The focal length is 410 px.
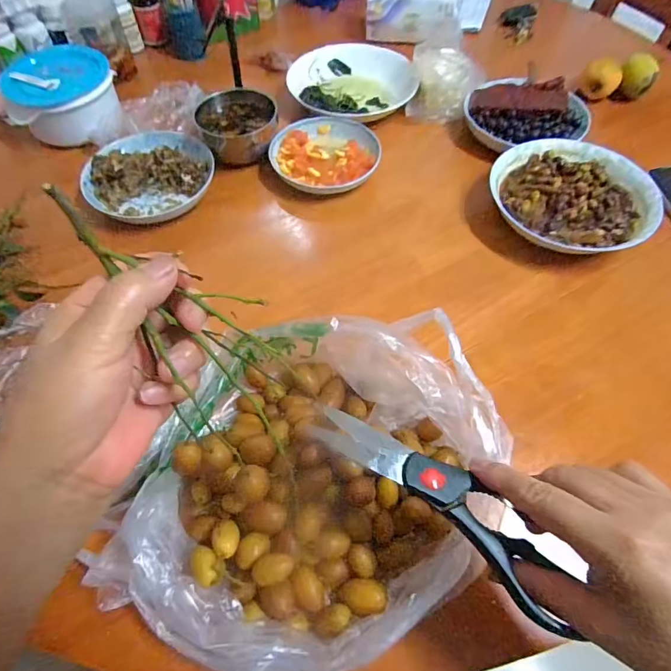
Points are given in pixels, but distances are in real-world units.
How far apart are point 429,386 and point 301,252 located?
0.278 metres

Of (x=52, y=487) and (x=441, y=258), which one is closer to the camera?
(x=52, y=487)

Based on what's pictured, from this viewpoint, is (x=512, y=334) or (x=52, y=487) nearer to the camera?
(x=52, y=487)

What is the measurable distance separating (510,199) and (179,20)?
67.4 cm

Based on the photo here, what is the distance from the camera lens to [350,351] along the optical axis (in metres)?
0.379

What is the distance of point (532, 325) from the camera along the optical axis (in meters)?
0.476

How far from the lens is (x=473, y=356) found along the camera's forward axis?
1.491 feet

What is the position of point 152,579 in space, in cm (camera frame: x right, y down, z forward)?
(-13.1, 17.5, 27.3)

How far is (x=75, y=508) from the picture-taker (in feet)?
0.576

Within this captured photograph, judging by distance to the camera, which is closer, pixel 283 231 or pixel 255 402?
pixel 255 402

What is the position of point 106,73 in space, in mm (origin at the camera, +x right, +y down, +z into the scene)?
(-357, -402, 654)

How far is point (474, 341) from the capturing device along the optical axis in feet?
1.523

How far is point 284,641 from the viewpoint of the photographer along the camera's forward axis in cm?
27.7

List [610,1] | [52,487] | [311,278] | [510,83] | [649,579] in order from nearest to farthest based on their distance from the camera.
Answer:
[52,487] → [649,579] → [311,278] → [510,83] → [610,1]

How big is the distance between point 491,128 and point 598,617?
0.627m

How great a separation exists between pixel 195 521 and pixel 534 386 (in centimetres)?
35.3

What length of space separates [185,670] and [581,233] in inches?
23.36

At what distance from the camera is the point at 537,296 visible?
0.495 meters

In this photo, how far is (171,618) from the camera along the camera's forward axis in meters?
0.267

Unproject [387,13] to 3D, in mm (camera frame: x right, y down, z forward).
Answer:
(90, -572, 795)

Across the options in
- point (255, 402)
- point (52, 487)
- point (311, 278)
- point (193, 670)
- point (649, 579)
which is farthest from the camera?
point (311, 278)

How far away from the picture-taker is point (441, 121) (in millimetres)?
676

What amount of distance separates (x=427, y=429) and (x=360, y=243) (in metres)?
0.267
